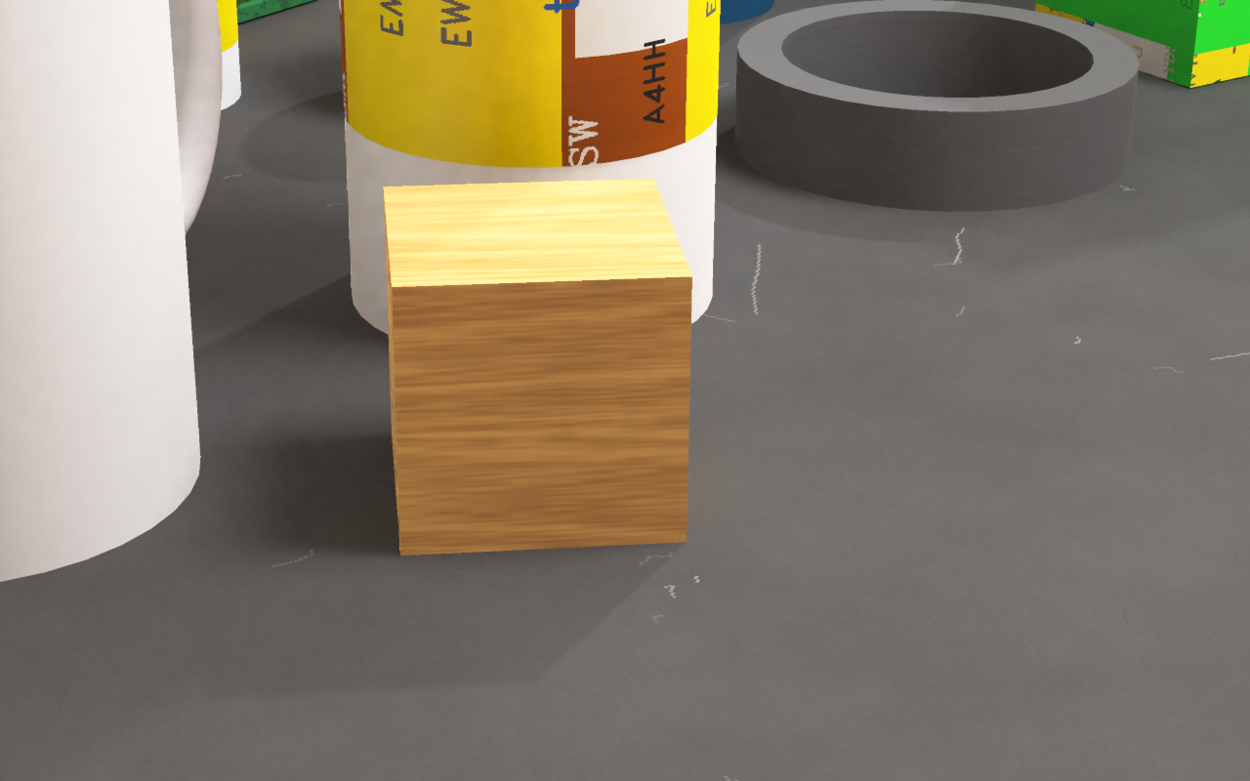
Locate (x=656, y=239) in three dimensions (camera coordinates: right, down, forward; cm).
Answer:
(0.5, -2.5, 39.9)

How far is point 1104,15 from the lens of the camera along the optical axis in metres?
0.66

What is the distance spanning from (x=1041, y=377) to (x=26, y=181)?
202mm

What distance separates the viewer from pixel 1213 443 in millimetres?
440

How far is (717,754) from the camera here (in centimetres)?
34.4

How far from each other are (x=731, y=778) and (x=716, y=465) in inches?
3.98

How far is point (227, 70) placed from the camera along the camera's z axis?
61.8cm

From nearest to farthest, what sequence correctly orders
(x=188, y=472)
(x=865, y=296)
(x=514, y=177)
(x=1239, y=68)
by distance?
(x=188, y=472), (x=514, y=177), (x=865, y=296), (x=1239, y=68)

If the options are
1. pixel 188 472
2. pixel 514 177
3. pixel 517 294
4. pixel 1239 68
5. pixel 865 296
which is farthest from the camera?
pixel 1239 68

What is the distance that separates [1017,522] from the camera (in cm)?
41.1

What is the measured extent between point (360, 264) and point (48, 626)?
133mm

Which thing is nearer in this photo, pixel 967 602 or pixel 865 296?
pixel 967 602

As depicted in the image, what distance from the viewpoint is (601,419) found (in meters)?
0.39

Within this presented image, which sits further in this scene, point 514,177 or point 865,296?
point 865,296

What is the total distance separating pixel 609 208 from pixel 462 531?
0.06 metres

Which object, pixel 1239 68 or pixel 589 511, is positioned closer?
pixel 589 511

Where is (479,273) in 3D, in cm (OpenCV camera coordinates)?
(-2.3, -1.9, 38.4)

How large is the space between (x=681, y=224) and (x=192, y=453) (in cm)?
11.3

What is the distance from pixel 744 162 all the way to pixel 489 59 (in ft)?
0.48

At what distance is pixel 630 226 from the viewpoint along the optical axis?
0.41m

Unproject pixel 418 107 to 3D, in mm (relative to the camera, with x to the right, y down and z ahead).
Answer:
(-39, -54, 457)

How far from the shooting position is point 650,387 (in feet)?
1.28

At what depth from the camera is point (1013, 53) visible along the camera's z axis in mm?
618
